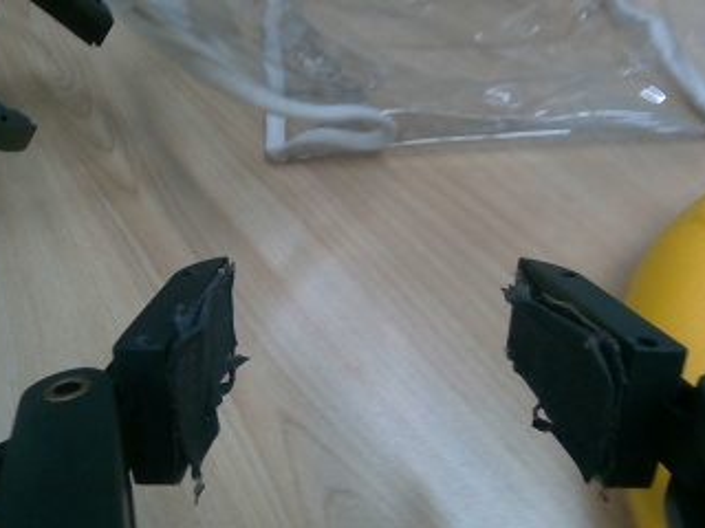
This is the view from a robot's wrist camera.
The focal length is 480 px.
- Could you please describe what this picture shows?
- Two worn black gripper jaws are held open above a light wood-grain surface, with a clear plastic bag with white edging behind them and a smooth, rounded yellow object partly in view on the right.
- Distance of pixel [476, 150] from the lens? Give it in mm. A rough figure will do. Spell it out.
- two hundred fifty-two millimetres
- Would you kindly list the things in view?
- Black gripper jaws, clear plastic bag with white edging, rounded yellow object, dark pieces at top left
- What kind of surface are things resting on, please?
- A light wood-grain surface
